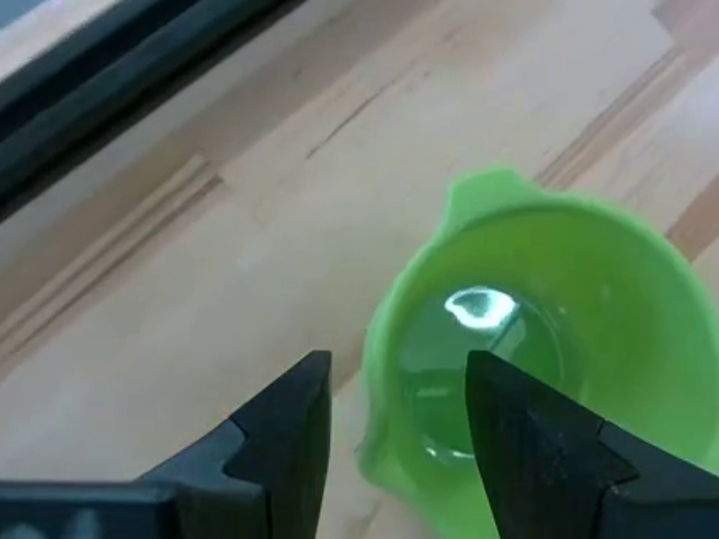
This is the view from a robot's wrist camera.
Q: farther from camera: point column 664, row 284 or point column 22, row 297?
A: point column 22, row 297
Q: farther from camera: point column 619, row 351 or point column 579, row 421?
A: point column 619, row 351
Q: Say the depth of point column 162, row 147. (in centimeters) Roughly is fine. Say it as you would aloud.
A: sixteen centimetres
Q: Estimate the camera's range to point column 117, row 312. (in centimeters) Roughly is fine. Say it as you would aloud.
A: fifteen centimetres
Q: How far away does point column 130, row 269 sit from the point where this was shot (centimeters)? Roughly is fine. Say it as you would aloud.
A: fifteen centimetres
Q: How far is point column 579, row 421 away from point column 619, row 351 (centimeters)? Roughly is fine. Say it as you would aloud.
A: eight centimetres
